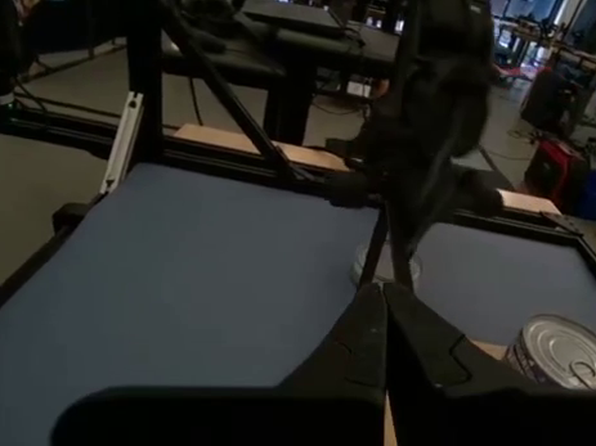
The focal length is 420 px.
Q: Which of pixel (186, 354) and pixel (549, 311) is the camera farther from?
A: pixel (549, 311)
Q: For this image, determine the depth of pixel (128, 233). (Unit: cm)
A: roughly 51.3 cm
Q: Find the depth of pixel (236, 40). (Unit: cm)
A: roughly 118.4 cm
